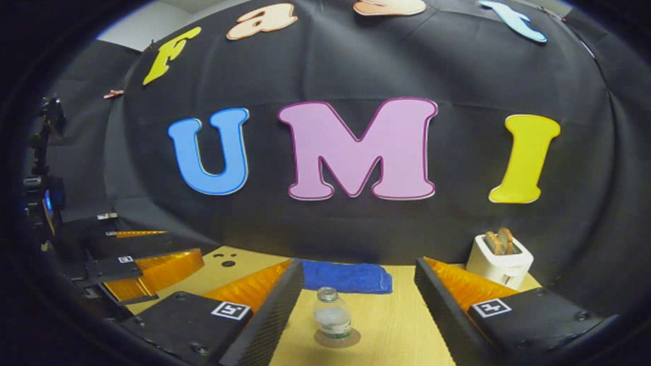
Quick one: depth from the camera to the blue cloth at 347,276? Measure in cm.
Around 65.6 cm.
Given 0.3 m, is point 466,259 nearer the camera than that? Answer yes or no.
No.
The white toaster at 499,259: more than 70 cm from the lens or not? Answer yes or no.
No.
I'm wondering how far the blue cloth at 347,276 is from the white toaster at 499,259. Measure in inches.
Around 18.0 in.
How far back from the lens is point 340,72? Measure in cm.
Around 49.2 cm.
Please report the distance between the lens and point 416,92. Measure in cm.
Around 46.9 cm.
